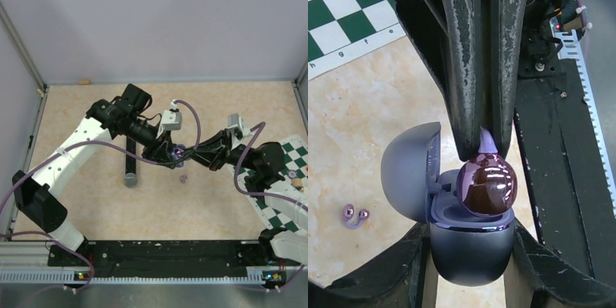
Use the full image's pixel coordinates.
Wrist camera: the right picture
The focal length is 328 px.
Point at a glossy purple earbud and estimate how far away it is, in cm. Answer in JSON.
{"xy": [488, 185], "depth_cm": 9.1}
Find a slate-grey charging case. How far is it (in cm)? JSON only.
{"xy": [470, 253], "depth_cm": 9.6}
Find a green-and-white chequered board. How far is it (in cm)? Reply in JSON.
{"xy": [326, 30], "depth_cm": 41.1}
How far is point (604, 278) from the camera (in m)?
0.432
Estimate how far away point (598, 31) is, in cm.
51.7
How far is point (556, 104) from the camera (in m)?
0.469
